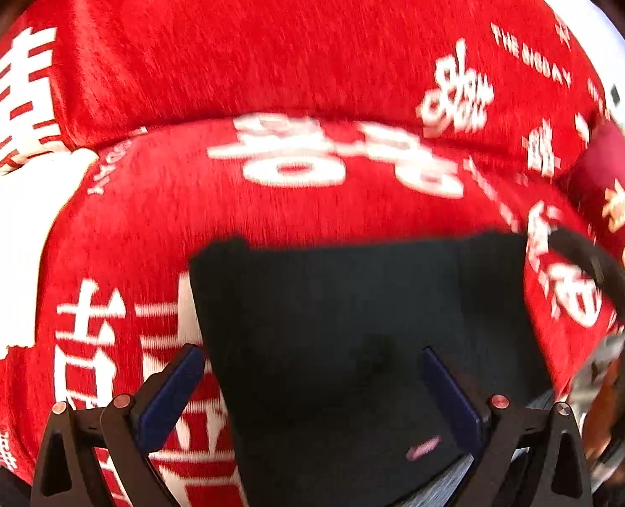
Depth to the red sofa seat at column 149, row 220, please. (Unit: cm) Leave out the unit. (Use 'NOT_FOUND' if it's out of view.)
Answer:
22.1
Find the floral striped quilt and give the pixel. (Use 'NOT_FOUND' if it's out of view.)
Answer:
NOT_FOUND
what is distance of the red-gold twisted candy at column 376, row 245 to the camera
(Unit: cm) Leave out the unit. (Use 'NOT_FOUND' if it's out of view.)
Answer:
NOT_FOUND
